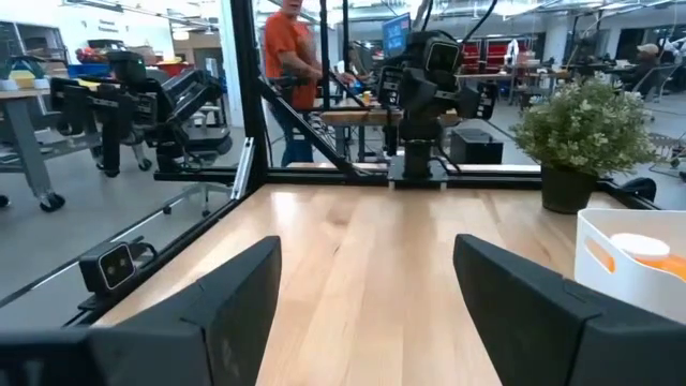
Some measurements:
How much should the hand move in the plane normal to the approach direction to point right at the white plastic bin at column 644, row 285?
It's 25.0 cm right and 12.4 cm down.
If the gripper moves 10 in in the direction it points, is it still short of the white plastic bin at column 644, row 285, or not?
no
